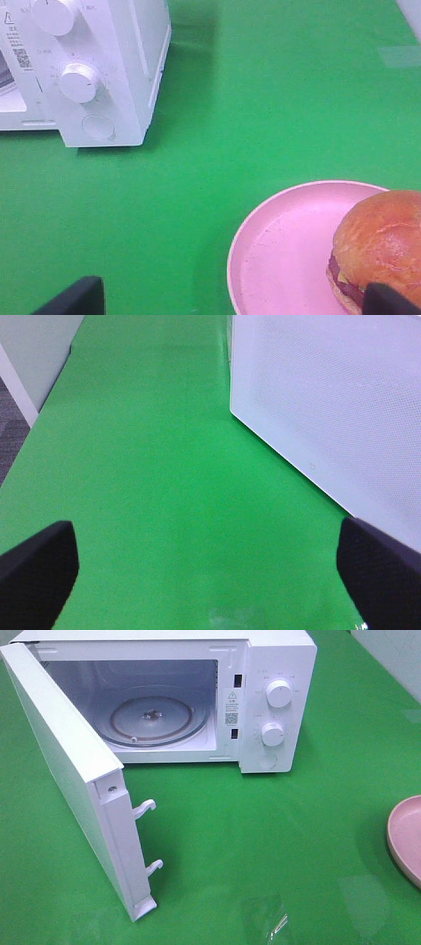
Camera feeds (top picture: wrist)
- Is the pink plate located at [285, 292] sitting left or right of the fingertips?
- Looks like right.
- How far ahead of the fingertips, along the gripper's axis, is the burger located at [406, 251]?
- Roughly 6.0 inches ahead of the tips.
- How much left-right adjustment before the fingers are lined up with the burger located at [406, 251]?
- About 4.4 inches to the right.
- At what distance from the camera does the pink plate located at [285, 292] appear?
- Close to 15.2 inches.
